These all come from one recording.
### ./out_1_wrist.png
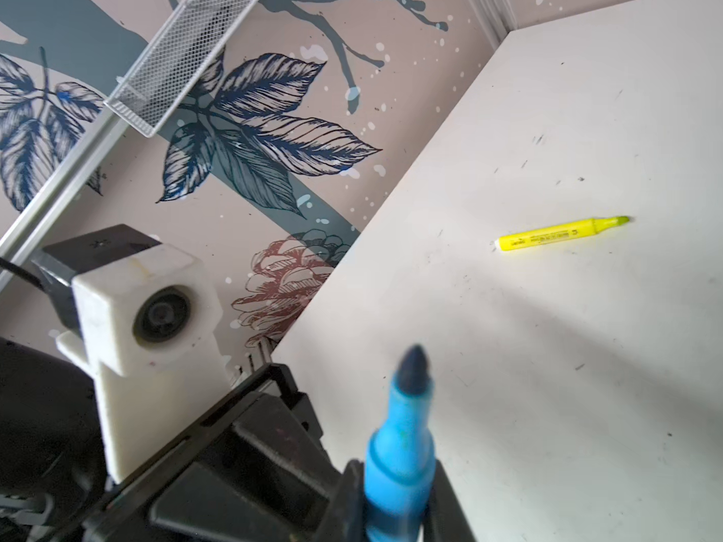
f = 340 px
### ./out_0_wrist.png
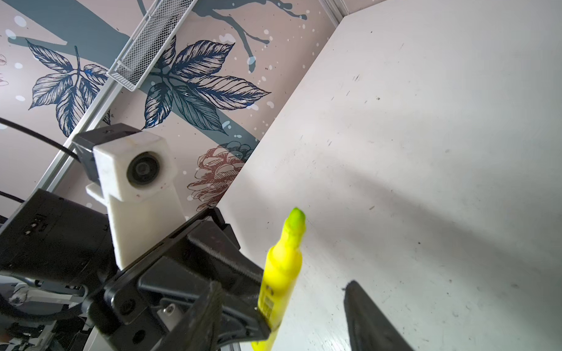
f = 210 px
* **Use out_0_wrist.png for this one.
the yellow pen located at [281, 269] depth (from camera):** 8.4 centimetres
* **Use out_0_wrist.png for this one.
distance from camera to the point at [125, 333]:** 13.0 centimetres
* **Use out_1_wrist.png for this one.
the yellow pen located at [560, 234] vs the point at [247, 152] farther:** the point at [247, 152]
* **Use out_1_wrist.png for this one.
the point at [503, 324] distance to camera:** 32.7 centimetres
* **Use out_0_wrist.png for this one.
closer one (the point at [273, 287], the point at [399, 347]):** the point at [399, 347]
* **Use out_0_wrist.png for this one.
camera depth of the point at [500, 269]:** 17.1 centimetres
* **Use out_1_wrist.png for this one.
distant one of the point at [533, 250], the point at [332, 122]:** the point at [332, 122]
